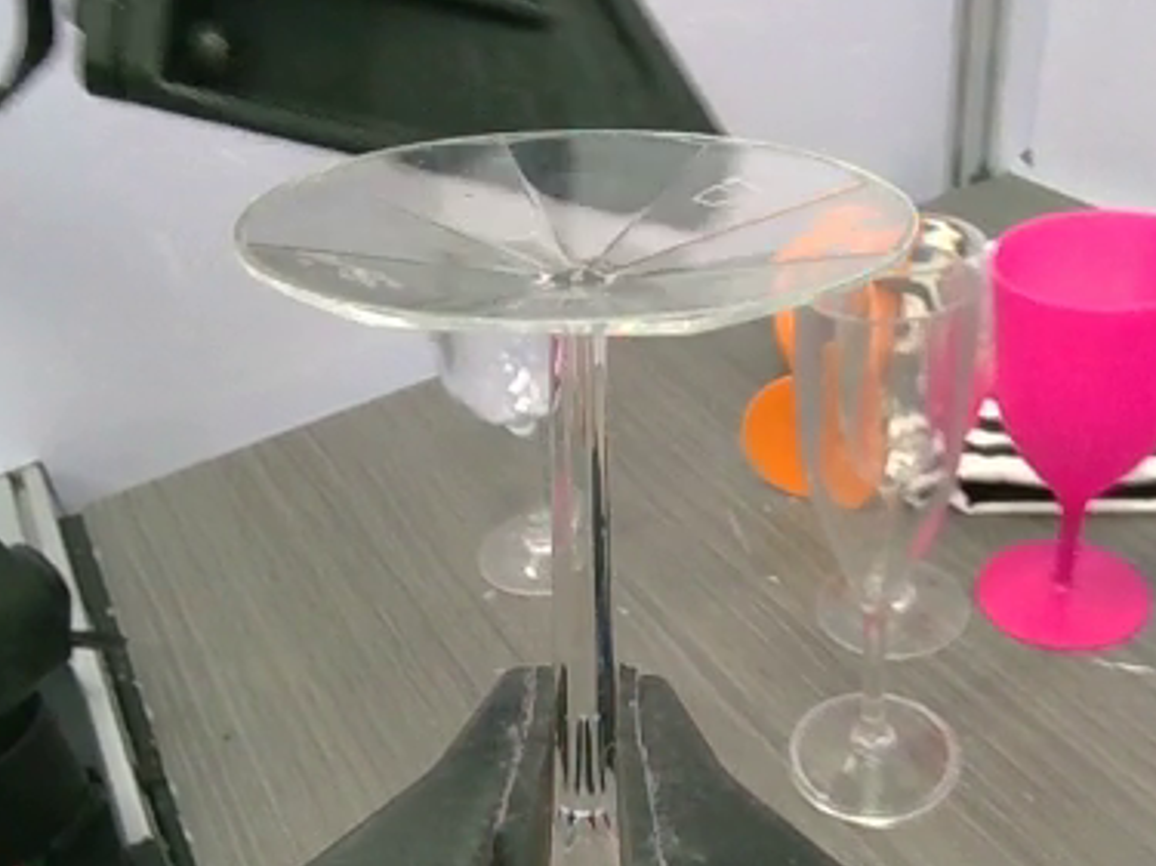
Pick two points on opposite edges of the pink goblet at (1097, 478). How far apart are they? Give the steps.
Physical size ≈ 18.3 cm
Opposite edges: (1090, 647), (1110, 210)
Size in the image = √((1110 − 1090)² + (647 − 210)²) = 437 px
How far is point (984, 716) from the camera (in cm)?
49.5
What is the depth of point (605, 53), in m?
0.165
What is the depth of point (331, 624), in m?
0.593
